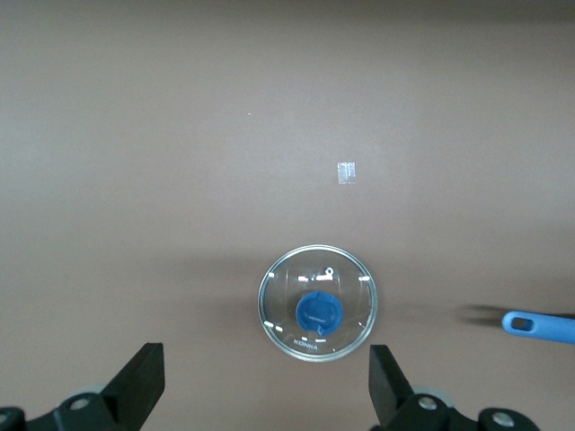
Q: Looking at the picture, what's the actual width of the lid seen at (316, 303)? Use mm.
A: 171 millimetres
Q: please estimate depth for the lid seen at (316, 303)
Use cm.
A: 46.2 centimetres
